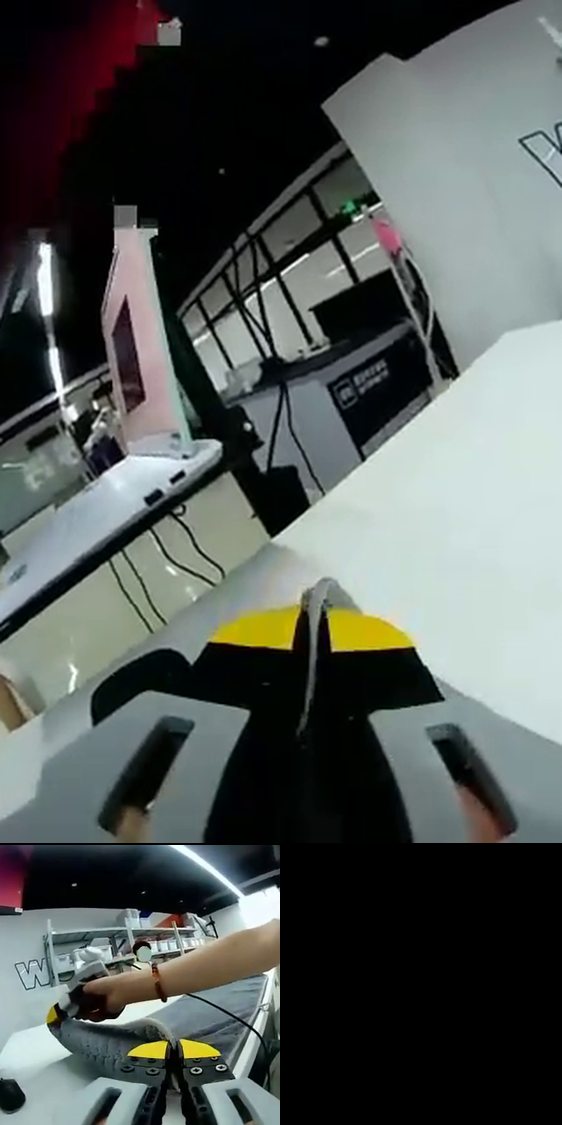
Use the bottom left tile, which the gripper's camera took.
depth at the surface at 153,913:
443.7 centimetres
the surface at 215,850 vs the surface at 96,1018 closest:
The surface at 96,1018
the surface at 90,987 range from camera:
31.7 centimetres
depth at the surface at 228,990:
48.5 centimetres
the surface at 228,990 to the surface at 153,913 straight line:
446.3 centimetres
measured depth of the surface at 249,940:
19.7 centimetres
the surface at 177,1006 distance to camera:
51.0 centimetres
true distance the surface at 90,987 to the surface at 249,940:
29.4 centimetres
